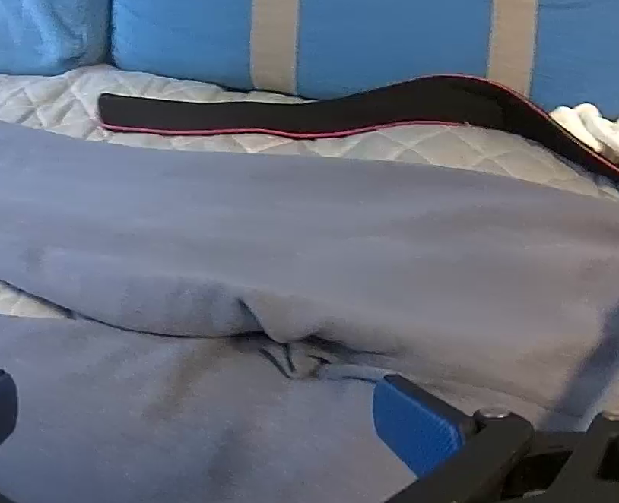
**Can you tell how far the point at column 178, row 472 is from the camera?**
21.8 cm.

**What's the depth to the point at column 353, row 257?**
Roughly 35.2 cm from the viewpoint.

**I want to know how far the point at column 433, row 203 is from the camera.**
The camera is 39.3 cm from the point at column 433, row 203.

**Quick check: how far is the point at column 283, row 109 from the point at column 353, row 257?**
Approximately 20.6 cm.

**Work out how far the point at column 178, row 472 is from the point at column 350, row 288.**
Somewhere around 15.3 cm.

